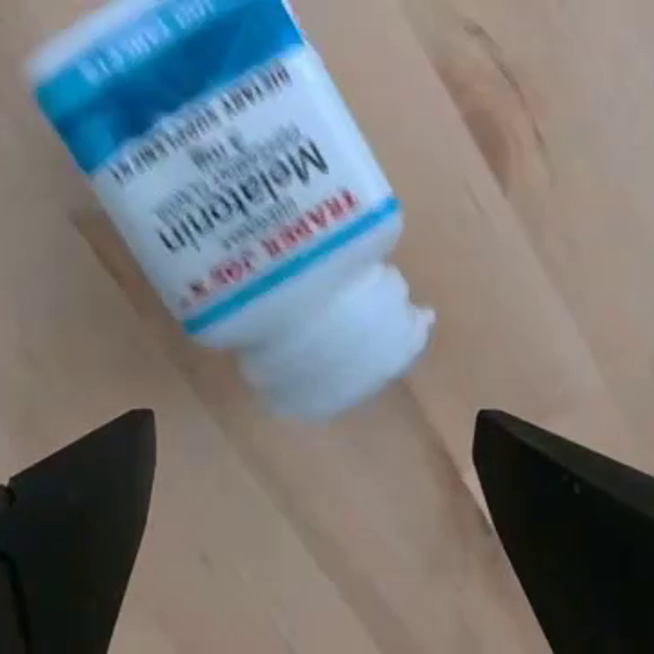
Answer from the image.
<question>If a cursor that belongs on the white cap located at (329,364) sat on the white bottle located at (188,93) instead, which way would it be off, right or left?
A) right
B) left</question>
<answer>B</answer>
<question>Which side of the white bottle located at (188,93), left or right in the camera view, faces away from the white cap located at (329,364)?
A) right
B) left</question>
<answer>B</answer>
<question>In pixel coordinates where y counts downward from the top row, which of the white cap located at (329,364) or the white bottle located at (188,93) has the smaller y value?
A) the white cap
B) the white bottle</question>
<answer>B</answer>
